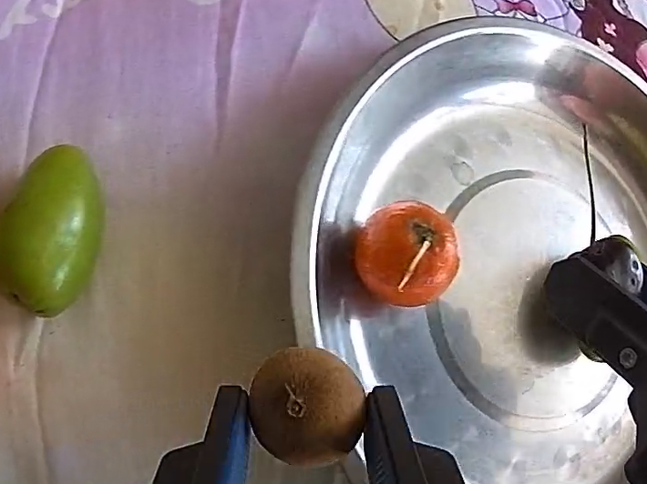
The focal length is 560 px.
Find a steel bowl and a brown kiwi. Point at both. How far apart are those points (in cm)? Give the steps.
Steel bowl: pixel (395, 109), depth ≈ 20.9 cm
Brown kiwi: pixel (306, 405), depth ≈ 11.2 cm
Difference in the image plane ≈ 9.5 cm
Depth difference = 20.9 - 11.2 = 9.7 cm
Distance = sqrt(difference in the image plane^2 + depth difference^2) = sqrt(9.5^2 + 9.7^2) = 13.6 cm
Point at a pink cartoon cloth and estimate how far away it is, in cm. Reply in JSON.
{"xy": [140, 27], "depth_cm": 21.0}
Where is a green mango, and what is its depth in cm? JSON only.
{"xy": [51, 229], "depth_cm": 16.2}
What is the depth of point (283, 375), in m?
0.11
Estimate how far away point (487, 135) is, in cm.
23.7
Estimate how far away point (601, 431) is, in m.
0.22
